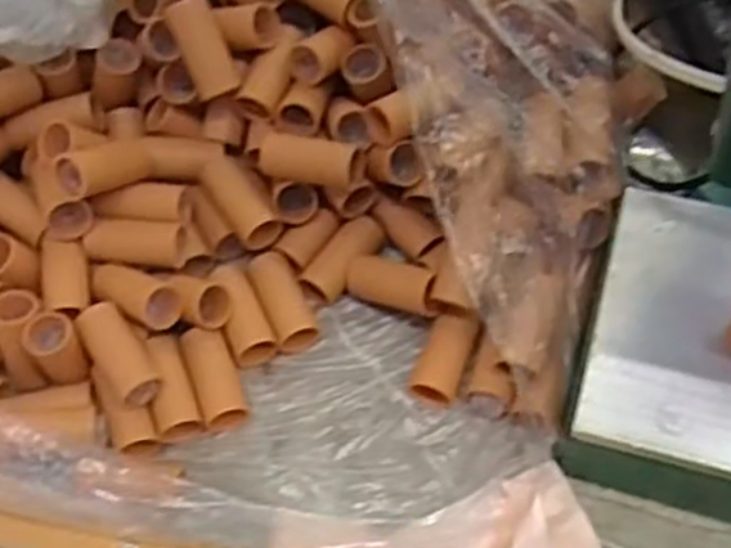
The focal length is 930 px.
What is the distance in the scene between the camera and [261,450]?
41.6 cm

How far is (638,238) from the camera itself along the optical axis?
0.40 metres

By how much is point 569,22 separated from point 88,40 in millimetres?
224

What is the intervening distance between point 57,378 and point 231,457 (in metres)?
0.09

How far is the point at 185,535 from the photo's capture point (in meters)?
0.38

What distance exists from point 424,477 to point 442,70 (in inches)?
6.99

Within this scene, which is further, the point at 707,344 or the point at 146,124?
the point at 146,124

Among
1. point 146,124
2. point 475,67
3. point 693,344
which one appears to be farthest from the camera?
point 146,124

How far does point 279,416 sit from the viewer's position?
426 mm

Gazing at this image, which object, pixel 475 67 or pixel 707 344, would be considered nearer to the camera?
pixel 707 344

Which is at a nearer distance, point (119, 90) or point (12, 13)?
point (12, 13)

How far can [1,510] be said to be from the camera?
0.38 m

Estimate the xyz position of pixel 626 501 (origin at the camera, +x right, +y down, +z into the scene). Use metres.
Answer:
(0.110, 0.096, 0.397)

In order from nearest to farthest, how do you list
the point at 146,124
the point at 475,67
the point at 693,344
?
the point at 693,344 < the point at 475,67 < the point at 146,124

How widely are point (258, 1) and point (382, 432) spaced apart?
216 millimetres

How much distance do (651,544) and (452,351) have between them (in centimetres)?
11.5

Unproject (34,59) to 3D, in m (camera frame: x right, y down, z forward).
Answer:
(-0.153, -0.099, 0.428)

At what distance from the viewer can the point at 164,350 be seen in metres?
0.42

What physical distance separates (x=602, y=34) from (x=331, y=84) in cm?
13.1

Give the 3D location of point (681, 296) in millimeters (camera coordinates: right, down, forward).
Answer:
(133, 9, 396)

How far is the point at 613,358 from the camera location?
0.38 meters

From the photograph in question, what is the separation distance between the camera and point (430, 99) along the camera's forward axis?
40.2 centimetres

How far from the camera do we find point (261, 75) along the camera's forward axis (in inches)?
17.52
